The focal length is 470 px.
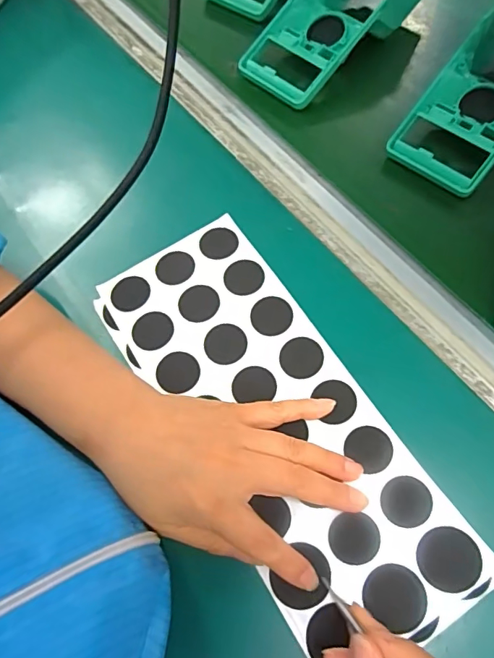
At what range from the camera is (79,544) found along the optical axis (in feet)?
0.738

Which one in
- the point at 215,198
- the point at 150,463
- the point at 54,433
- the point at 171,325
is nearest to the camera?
the point at 150,463

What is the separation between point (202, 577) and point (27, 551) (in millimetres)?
99

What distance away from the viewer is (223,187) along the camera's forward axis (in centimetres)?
39.7

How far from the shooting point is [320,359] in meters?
0.317

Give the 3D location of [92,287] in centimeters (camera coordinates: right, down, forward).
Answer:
(-11.5, -3.0, 36.3)

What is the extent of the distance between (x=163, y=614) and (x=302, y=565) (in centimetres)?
7.9

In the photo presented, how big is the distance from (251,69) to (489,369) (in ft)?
1.128

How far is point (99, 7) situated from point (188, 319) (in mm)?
388

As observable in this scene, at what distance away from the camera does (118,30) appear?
0.508 metres

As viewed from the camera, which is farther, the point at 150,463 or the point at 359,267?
the point at 359,267

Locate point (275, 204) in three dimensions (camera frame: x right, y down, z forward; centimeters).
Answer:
(2.4, -9.8, 38.5)

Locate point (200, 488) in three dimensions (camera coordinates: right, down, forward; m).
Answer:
(-0.024, 0.083, 0.240)

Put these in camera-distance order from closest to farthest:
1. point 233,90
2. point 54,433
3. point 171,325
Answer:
point 54,433
point 171,325
point 233,90

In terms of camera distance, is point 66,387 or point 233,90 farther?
point 233,90

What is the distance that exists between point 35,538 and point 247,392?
0.484ft

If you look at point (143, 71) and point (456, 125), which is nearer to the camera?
point (456, 125)

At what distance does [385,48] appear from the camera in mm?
471

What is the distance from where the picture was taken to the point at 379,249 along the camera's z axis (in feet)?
1.180

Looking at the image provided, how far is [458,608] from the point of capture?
9.50 inches

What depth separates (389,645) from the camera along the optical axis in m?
0.192

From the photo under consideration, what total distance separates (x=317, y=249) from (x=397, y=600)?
0.243 meters

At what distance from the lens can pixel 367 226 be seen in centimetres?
37.2
